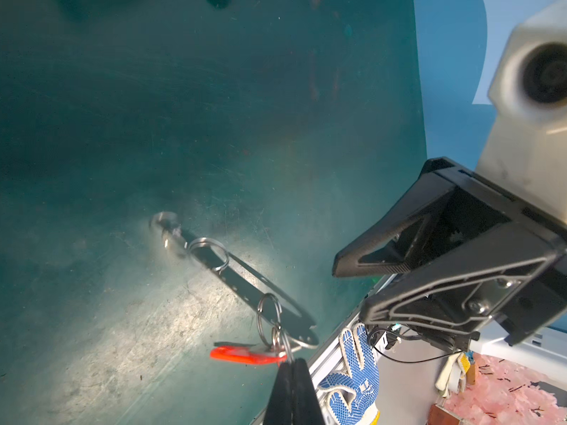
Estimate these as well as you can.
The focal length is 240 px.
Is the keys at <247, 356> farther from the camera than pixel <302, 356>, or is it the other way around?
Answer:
Pixel <302, 356>.
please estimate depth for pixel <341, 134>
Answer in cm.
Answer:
Approximately 36.5 centimetres.
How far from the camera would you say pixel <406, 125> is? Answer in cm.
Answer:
Approximately 49.0 centimetres.
